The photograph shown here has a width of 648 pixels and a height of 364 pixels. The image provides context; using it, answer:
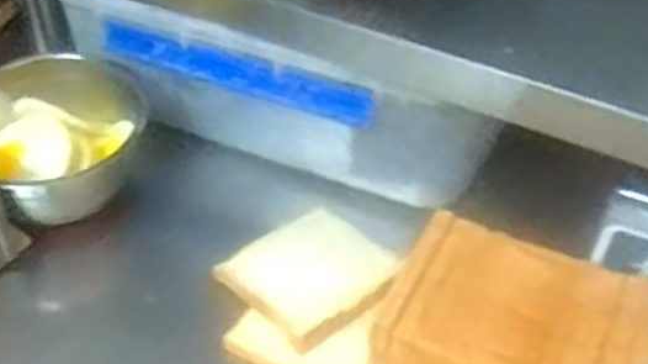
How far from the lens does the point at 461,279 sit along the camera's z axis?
0.620 metres

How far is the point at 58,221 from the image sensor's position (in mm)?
787

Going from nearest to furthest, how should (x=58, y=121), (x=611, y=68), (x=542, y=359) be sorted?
1. (x=542, y=359)
2. (x=611, y=68)
3. (x=58, y=121)

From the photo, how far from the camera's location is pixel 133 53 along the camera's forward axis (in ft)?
2.655

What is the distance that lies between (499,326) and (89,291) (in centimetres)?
36.4

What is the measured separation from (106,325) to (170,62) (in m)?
0.235

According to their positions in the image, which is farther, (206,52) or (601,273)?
(206,52)

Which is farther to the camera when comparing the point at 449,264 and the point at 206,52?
the point at 206,52

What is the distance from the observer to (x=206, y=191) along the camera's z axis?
830 mm

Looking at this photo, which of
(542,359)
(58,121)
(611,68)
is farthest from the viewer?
(58,121)

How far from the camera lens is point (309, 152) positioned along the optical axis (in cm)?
90.1

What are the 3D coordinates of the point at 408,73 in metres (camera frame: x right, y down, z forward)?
(0.062, -0.081, 0.694)

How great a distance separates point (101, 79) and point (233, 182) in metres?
0.154

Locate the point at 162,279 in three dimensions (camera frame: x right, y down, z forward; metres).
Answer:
(-0.144, 0.087, 0.796)

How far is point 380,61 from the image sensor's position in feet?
2.276

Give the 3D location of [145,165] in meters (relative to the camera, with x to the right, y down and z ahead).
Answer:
(-0.163, -0.015, 0.819)

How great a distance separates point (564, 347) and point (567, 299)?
0.038 meters

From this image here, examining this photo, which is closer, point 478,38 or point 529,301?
point 529,301

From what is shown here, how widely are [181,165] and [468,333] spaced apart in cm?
34.5

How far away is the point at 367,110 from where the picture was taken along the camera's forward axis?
72.8cm

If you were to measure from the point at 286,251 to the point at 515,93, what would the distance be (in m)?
0.218

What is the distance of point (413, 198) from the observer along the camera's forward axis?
2.725 ft

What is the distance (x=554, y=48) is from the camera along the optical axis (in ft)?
2.386
